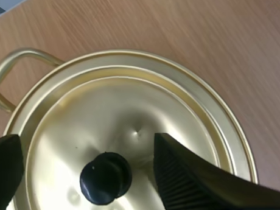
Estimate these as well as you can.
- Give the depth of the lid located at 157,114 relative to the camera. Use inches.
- 6.5 in
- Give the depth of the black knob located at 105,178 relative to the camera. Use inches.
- 5.1 in
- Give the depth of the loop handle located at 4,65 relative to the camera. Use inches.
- 10.9 in
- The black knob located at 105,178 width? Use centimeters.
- 3.0 cm
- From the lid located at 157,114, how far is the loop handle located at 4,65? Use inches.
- 7.8 in
